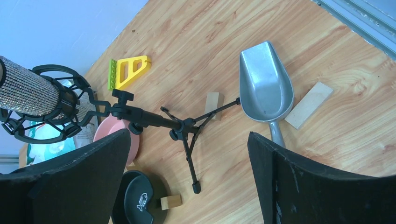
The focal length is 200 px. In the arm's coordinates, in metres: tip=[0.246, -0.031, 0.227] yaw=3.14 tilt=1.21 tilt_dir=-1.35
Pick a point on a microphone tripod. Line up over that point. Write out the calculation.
Microphone tripod: pixel (186, 128)
Spot straight below the gripper: (263, 152)
Offset right in the picture: about -0.112 m
Offset up in the picture: about 0.041 m
Picture right, in the arm's axes = (cos(yaw), sin(yaw)) = (cos(3.14), sin(3.14)) = (-1.000, 0.002)
Picture up, in the arm's axes = (-sin(yaw), cos(yaw)) = (-0.002, -1.000)
Move = offset right * picture right + offset up * picture up = -0.112 * (-1.000, 0.002) + 0.041 * (-0.002, -1.000) = (0.112, -0.041) m
New position = tip + move = (0.246, -0.031) + (0.112, -0.041) = (0.358, -0.072) m
Distance to move = sqrt(0.112^2 + (-0.041)^2) = 0.119 m
Lined up before the move (within 0.02 m)? 0.119 >= 0.02, so no
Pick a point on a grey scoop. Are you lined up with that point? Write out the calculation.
Grey scoop: pixel (266, 88)
Spot straight below the gripper: (263, 152)
Offset right in the picture: about 0.019 m
Offset up in the picture: about 0.104 m
Picture right, in the arm's axes = (cos(yaw), sin(yaw)) = (cos(3.14), sin(3.14)) = (-1.000, 0.002)
Picture up, in the arm's axes = (-sin(yaw), cos(yaw)) = (-0.002, -1.000)
Move = offset right * picture right + offset up * picture up = 0.019 * (-1.000, 0.002) + 0.104 * (-0.002, -1.000) = (-0.019, -0.104) m
New position = tip + move = (0.246, -0.031) + (-0.019, -0.104) = (0.227, -0.135) m
Distance to move = sqrt((-0.019)^2 + (-0.104)^2) = 0.106 m
Lined up (within 0.02 m)? 0.106 >= 0.02, so no
